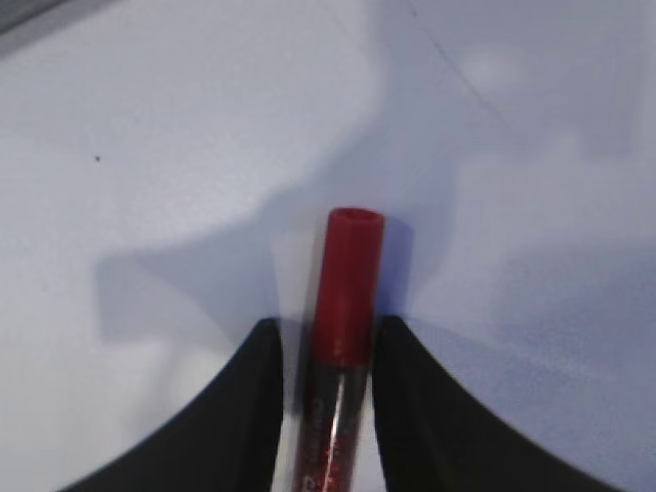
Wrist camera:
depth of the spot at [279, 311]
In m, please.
Around 0.117 m.
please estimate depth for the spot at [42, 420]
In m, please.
The camera is 0.126 m from the spot at [42, 420].
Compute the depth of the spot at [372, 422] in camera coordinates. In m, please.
Roughly 0.125 m from the viewpoint.
